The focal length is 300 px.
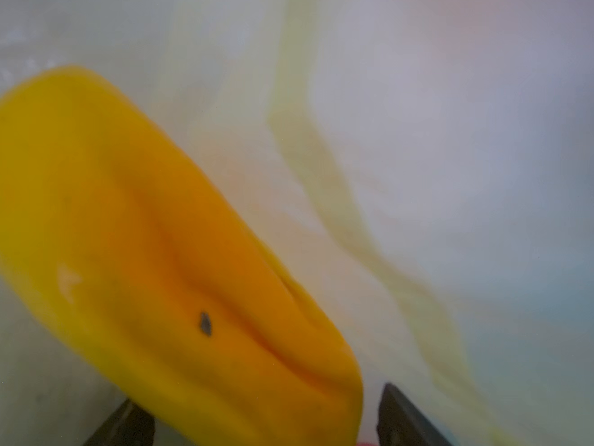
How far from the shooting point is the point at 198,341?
75 millimetres

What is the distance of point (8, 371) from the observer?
0.229 feet

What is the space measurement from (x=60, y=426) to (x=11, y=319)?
30 millimetres

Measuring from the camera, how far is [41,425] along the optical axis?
0.072 m

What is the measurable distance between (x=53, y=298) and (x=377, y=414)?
0.281ft

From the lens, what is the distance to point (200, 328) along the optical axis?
7.7cm

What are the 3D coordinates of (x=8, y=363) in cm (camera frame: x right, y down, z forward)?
(-7.5, 3.4, 7.0)

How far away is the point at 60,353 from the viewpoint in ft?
0.253

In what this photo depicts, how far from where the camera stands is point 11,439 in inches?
2.70

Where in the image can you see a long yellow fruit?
(131, 244)

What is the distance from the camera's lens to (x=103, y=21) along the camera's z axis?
106mm

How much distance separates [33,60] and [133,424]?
0.105 m

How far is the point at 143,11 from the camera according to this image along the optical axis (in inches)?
4.64

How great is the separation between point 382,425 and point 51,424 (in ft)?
0.287

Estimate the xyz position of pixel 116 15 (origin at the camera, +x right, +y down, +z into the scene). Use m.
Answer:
(-0.069, -0.073, 0.110)
